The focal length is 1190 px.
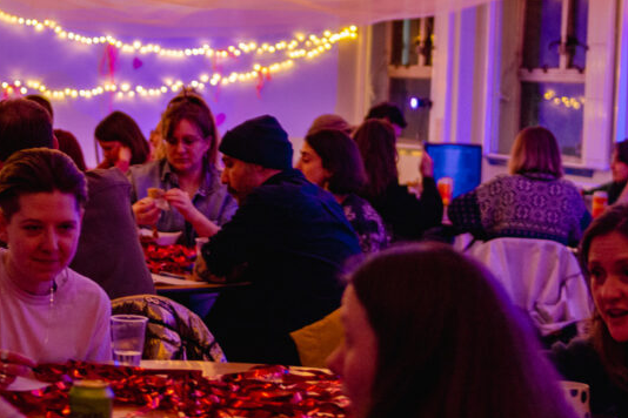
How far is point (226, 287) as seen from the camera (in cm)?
445

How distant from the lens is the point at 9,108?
166 inches

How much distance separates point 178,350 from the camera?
10.6ft

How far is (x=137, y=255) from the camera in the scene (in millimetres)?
3899

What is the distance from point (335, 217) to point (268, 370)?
1.42 m

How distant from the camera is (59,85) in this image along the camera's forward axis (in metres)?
10.6

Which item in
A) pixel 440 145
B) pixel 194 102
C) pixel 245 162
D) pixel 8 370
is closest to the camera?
pixel 8 370

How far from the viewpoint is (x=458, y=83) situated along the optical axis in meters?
10.4

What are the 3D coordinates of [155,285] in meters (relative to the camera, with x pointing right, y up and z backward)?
(-0.59, -0.29, -4.44)

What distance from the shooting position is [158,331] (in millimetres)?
3193

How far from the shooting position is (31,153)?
289cm

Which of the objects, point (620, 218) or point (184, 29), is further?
point (184, 29)

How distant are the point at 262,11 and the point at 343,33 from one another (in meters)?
5.24

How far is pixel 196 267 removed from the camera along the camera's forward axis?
453cm

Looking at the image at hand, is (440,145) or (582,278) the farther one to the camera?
(440,145)

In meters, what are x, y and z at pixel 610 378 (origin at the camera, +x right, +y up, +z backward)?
(0.67, -0.39, -2.76)

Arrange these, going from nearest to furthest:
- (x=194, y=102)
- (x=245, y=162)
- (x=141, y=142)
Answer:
(x=245, y=162)
(x=194, y=102)
(x=141, y=142)

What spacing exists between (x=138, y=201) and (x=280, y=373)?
8.85ft

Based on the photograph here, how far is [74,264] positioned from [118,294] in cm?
17

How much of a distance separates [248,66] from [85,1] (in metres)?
5.65

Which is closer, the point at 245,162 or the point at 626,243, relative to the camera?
the point at 626,243

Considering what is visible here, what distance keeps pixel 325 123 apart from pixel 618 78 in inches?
121

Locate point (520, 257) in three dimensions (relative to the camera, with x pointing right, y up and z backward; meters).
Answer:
(0.84, -0.20, -4.88)
